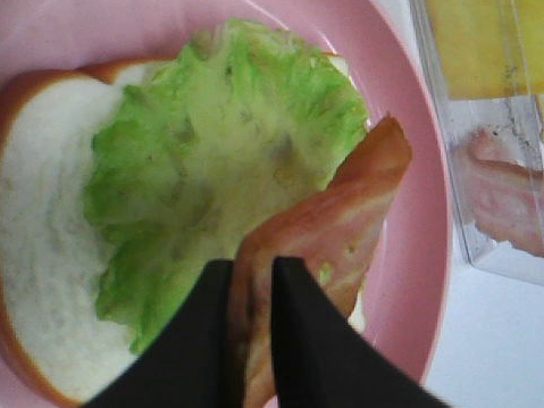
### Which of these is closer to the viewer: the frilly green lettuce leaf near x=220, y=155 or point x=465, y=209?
the frilly green lettuce leaf near x=220, y=155

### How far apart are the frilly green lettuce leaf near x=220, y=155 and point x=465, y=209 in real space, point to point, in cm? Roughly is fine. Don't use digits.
eighteen centimetres

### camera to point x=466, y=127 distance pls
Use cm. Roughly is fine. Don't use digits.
twenty-eight centimetres

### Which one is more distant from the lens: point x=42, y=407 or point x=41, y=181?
point x=42, y=407

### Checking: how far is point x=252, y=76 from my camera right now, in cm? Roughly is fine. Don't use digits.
seventeen centimetres

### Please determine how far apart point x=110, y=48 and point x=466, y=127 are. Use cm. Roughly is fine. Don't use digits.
nineteen centimetres

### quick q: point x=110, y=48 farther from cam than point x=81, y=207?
yes

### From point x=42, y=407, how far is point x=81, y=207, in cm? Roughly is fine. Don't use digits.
six centimetres

